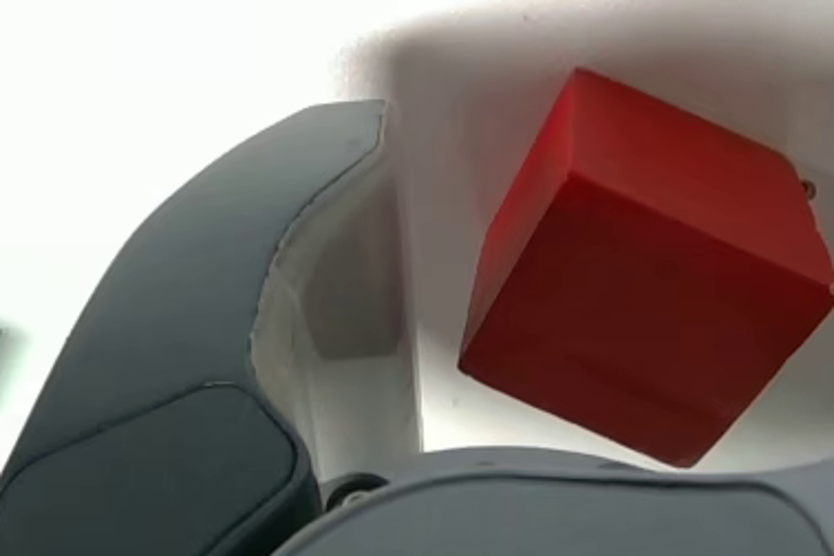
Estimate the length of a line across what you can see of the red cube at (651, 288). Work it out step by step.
Physical span ≈ 5.3 cm
Edge pixels: (590, 429), (722, 128)
Span in pixels = √((722 − 590)² + (429 − 128)²) = 329 px
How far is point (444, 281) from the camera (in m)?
0.17
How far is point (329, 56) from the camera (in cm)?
15.5
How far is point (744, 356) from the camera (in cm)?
11.9
